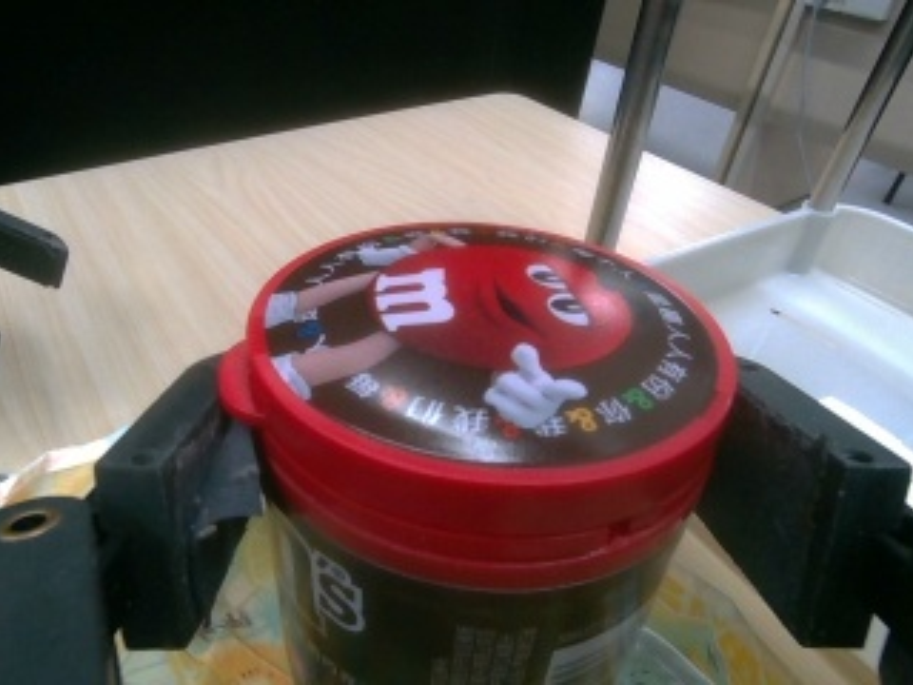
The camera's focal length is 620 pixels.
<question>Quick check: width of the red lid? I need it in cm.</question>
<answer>Best guess: 5.8 cm.</answer>
